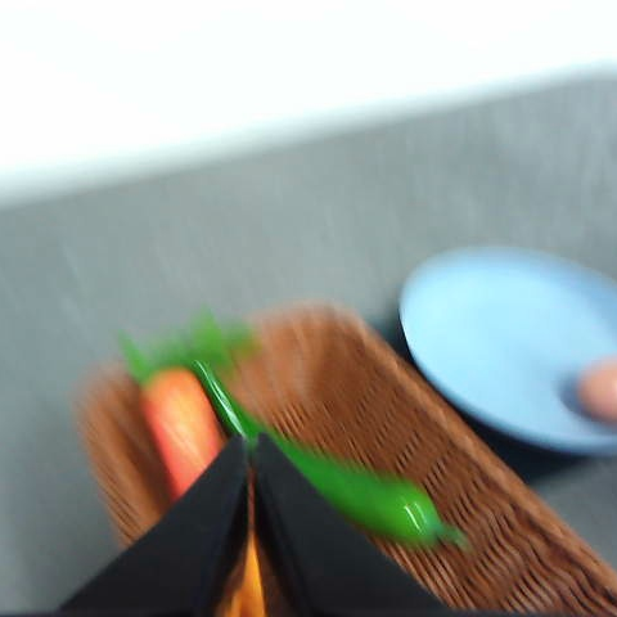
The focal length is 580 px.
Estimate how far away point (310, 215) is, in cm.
68.9
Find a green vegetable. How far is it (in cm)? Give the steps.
Pixel: (386, 504)
Edges: (211, 401), (451, 542)
Apparent span = √((451 - 211)² + (542 - 401)²) = 278 px
Actual span ≈ 16.0 cm
Distance = focal length × actual span / apparent span = 580 × 16.0 / 278 = 33.4 cm
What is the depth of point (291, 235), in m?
0.655
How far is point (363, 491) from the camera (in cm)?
33.7
